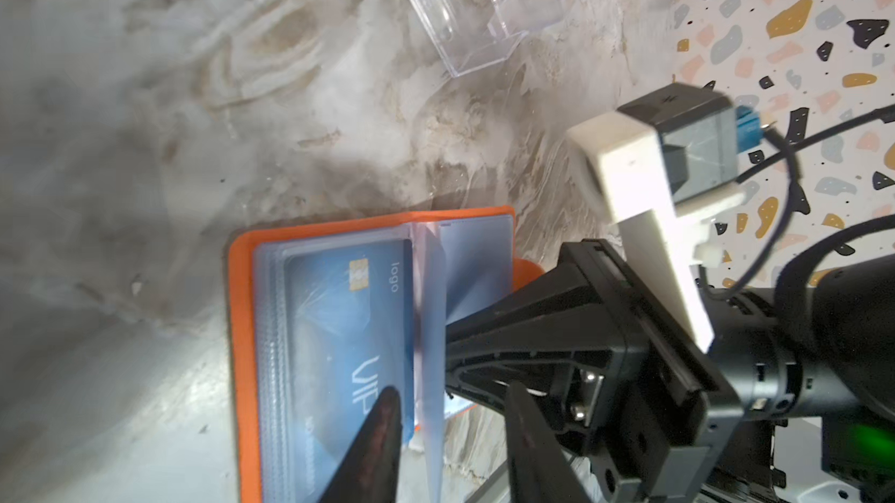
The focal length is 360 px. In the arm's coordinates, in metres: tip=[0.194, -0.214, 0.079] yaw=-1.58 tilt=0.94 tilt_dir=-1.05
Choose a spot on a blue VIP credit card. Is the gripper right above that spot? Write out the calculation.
Blue VIP credit card: pixel (350, 285)
Where the gripper would land: (323, 346)
Error right in the picture ~ 0.011 m
Error up in the picture ~ 0.019 m
Picture right, in the arm's axes = (cos(yaw), sin(yaw)) = (cos(-1.58), sin(-1.58)) = (-0.009, -1.000)
Picture up, in the arm's axes = (-sin(yaw), cos(yaw)) = (1.000, -0.009)
Move = error right * picture right + error up * picture up = 0.011 * (-0.009, -1.000) + 0.019 * (1.000, -0.009) = (0.019, -0.011) m
Target = tip + move = (0.194, -0.214) + (0.019, -0.011) = (0.213, -0.225) m
Length of the move = sqrt(0.019**2 + (-0.011)**2) = 0.022 m
Lined up (within 0.02 m)? 0.022 >= 0.02, so no
